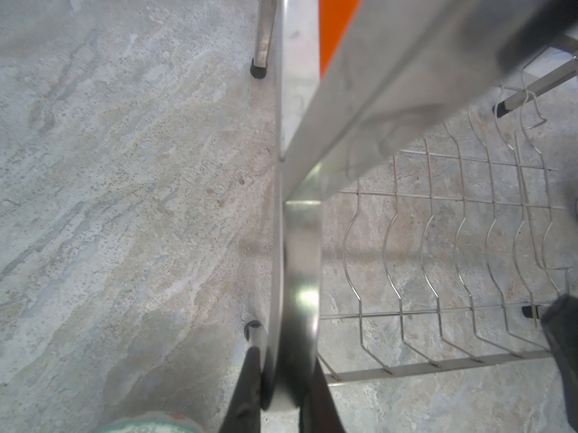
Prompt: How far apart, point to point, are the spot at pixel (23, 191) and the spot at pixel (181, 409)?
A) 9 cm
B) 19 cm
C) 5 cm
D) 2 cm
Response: B

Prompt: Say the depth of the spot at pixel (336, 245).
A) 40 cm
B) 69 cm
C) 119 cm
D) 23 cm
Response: D

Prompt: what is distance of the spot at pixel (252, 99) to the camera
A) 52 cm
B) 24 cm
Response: B

